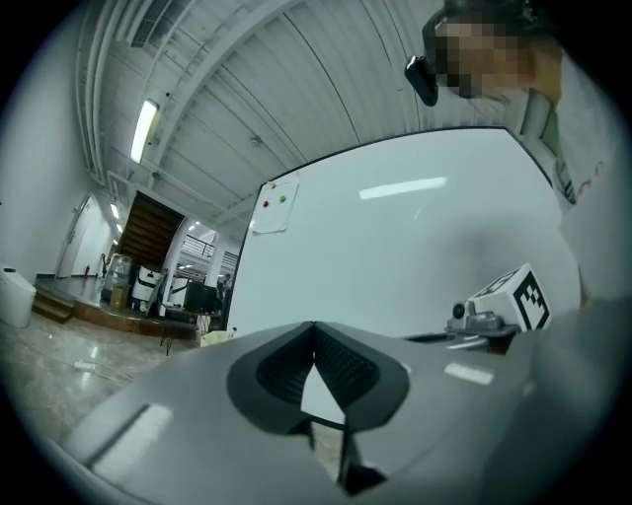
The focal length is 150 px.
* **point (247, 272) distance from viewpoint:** 52 cm
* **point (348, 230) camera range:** 38 cm
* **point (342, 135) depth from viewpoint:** 138 cm
